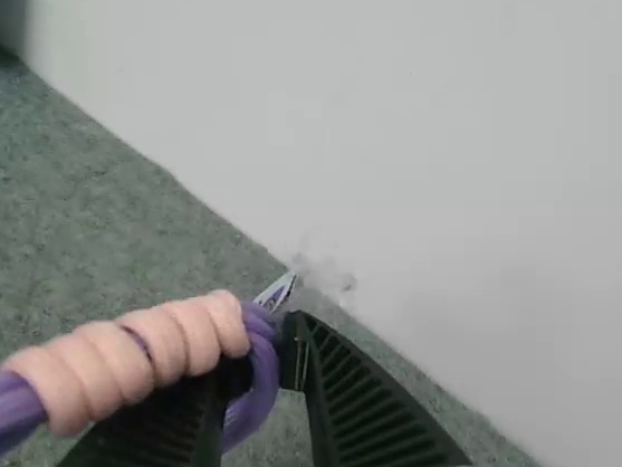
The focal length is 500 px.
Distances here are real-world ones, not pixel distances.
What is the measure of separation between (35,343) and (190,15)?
20.3 centimetres

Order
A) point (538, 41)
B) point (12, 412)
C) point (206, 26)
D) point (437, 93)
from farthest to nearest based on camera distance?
1. point (206, 26)
2. point (437, 93)
3. point (538, 41)
4. point (12, 412)

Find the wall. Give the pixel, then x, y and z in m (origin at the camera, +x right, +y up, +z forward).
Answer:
(449, 134), at (0.074, 0.053, 0.269)

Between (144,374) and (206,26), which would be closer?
(144,374)

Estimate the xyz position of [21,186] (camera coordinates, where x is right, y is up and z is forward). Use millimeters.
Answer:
(-187, 31, 330)

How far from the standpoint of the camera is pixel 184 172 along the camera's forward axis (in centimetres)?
36.6

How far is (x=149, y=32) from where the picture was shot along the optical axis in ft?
1.035

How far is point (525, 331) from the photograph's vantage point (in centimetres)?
31.4

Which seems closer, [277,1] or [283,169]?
[277,1]

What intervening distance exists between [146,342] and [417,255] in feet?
0.817

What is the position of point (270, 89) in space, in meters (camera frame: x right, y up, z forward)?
(-0.024, 0.085, 0.300)

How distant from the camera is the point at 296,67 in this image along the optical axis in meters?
0.285

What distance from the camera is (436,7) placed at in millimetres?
239

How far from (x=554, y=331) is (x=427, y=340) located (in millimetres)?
83

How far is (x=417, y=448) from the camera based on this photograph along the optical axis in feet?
0.272

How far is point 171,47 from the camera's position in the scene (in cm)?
31.4

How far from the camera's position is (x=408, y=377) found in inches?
13.82

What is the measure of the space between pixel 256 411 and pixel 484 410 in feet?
0.952
